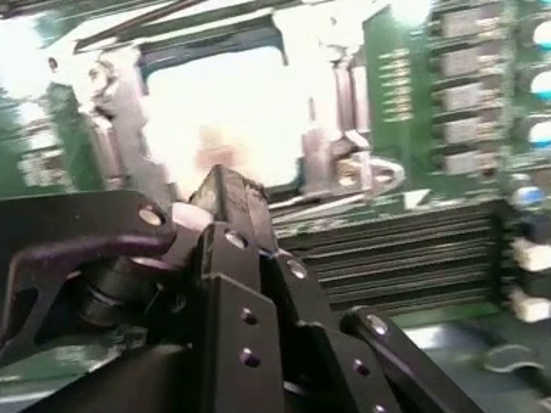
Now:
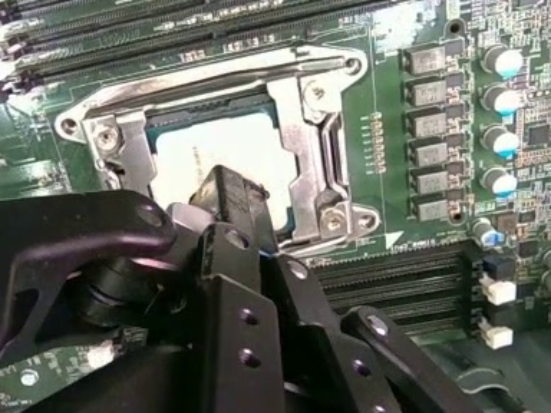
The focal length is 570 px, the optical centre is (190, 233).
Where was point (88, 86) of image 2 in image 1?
[73, 19]
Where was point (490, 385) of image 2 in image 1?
[523, 363]
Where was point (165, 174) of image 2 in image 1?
[159, 120]
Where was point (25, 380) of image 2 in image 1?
hidden
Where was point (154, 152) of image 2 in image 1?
[146, 94]
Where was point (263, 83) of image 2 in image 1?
[270, 13]
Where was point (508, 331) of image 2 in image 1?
[545, 303]
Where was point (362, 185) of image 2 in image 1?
[382, 135]
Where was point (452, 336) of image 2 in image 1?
[479, 310]
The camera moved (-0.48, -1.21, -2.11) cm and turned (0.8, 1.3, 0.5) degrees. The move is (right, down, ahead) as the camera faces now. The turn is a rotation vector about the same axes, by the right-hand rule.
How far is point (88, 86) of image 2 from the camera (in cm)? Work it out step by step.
Same point in image 1: (73, 19)
Lens distortion: small
Without the rotation = (73, 19) rotated by (-0.8, -1.3, -0.5) degrees = (58, 28)
Disparity in y = 28 - 86 = -58 px
Pixels from centre = 28 - 233 = -205 px
Depth = (focal length × move down - pixels from centre × move ahead) / disparity = (570 × (-1.21) - (-205) × (-2.11)) / (-58) = (-689.7 - 432.55) / (-58) = -1122.25 / (-58) = 19.3 cm
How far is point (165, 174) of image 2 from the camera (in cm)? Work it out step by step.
Same point in image 1: (159, 120)
Lens distortion: small
Without the rotation = (159, 120) rotated by (-0.8, -1.3, -0.5) degrees = (145, 128)
Disparity in y = 128 - 174 = -46 px
Pixels from centre = 128 - 233 = -105 px
Depth = (focal length × move down - pixels from centre × move ahead) / disparity = (570 × (-1.21) - (-105) × (-2.11)) / (-46) = (-689.7 - 221.55) / (-46) = -911.25 / (-46) = 19.8 cm
